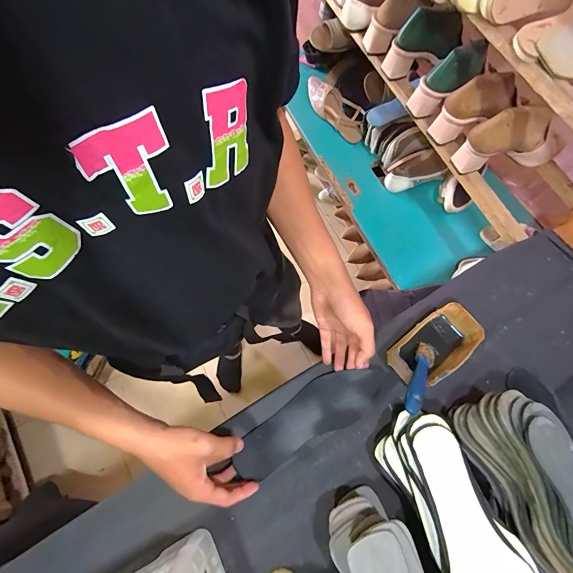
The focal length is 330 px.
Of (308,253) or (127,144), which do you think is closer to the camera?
(127,144)

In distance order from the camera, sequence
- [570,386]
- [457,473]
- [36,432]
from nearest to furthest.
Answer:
[457,473]
[570,386]
[36,432]

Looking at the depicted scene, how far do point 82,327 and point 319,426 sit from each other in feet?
1.149

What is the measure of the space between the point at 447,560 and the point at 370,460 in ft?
0.435

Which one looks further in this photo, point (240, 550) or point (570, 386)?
point (570, 386)

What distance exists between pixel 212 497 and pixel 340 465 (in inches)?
7.51

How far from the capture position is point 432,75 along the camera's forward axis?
0.653 m

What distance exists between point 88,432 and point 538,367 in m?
0.633

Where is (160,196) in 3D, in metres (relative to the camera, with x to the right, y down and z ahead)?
(-0.081, -0.058, 0.212)

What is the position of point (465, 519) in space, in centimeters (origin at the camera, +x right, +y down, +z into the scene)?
(21.4, 27.9, 39.8)

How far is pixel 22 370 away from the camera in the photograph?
1.158 ft

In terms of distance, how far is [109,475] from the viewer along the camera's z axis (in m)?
1.166

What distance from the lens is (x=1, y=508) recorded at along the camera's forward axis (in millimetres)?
836

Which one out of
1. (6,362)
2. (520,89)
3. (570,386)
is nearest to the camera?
(6,362)

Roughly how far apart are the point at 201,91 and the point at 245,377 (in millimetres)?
1262

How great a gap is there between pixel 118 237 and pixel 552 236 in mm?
709

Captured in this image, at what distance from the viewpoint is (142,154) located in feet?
0.608

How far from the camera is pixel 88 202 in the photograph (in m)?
0.194

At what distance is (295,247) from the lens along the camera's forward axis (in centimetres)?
42.9

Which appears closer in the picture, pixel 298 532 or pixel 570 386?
pixel 298 532

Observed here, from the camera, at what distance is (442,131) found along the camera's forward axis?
66.0 centimetres

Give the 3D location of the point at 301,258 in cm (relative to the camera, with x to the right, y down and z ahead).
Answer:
(2.0, -3.7, 43.0)

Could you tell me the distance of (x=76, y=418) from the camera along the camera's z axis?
358 millimetres
